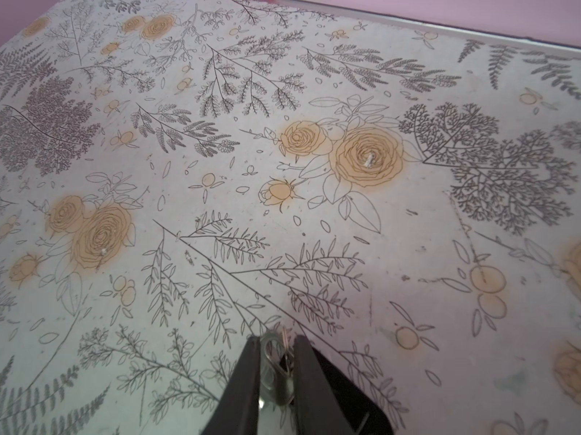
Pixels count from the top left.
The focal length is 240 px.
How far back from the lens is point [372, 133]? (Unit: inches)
roughly 5.8 inches
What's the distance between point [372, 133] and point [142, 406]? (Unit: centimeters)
roughly 17.8 centimeters
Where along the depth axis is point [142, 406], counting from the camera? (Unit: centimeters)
roughly 11.0 centimeters
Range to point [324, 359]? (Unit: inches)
roughly 4.1 inches
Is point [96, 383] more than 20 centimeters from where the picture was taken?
no
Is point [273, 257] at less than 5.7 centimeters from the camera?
no
